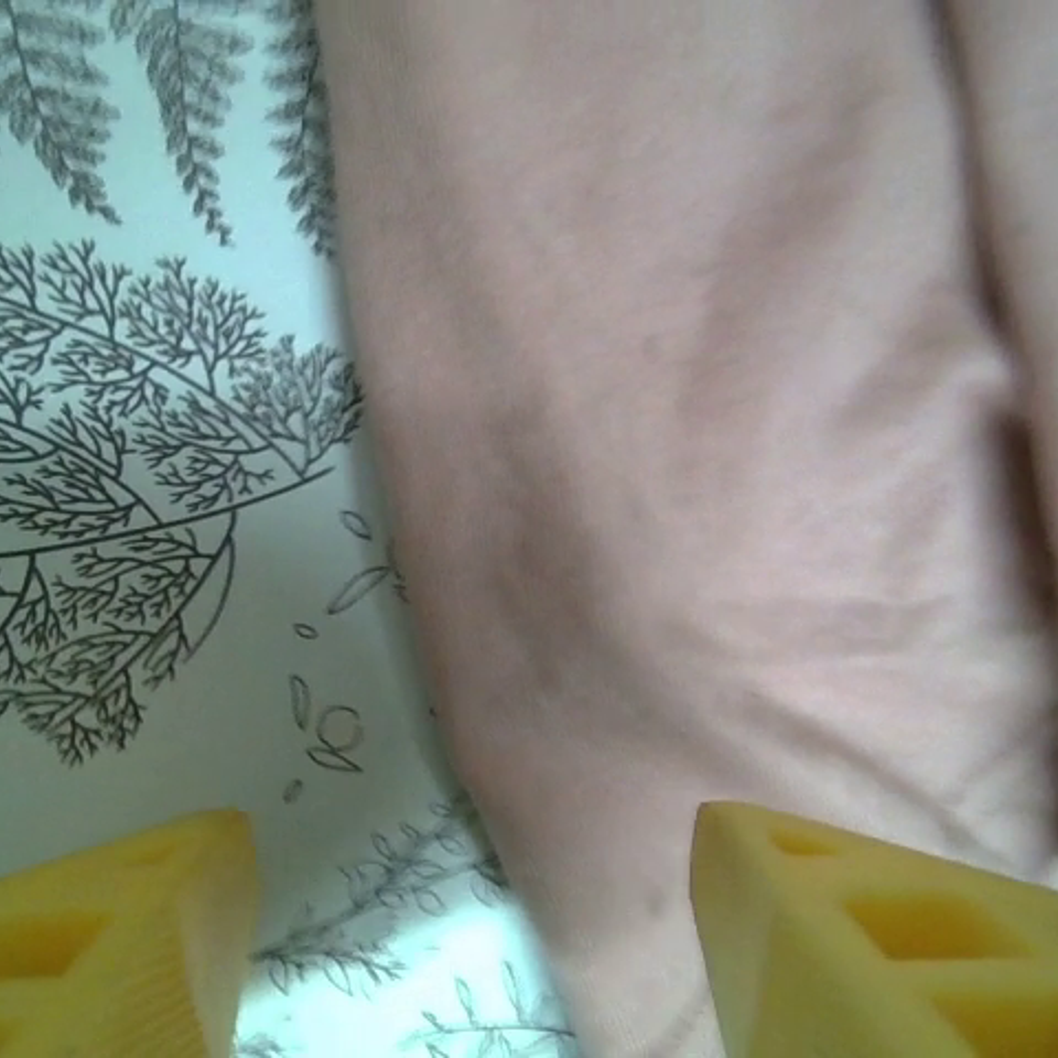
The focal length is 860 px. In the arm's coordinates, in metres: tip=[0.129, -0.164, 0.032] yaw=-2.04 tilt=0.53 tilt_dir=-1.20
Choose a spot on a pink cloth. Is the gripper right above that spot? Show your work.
Pink cloth: at (693, 488)
Spot straight below the gripper: (406, 773)
Gap right in the image ~ 0.044 m
Gap up in the image ~ 0.038 m
Image right, in the arm's axes = (cos(yaw), sin(yaw)) = (cos(-2.04), sin(-2.04)) = (-0.452, -0.892)
Image up, in the arm's axes = (-sin(yaw), cos(yaw)) = (0.892, -0.452)
Move = gap right * image right + gap up * image up = 0.044 * (-0.452, -0.892) + 0.038 * (0.892, -0.452) = (0.014, -0.056) m
Target = tip + move = (0.129, -0.164) + (0.014, -0.056) = (0.143, -0.220) m
Length of the move = sqrt(0.014**2 + (-0.056)**2) = 0.058 m
Lined up (within 0.02 m)? 0.058 >= 0.02, so no
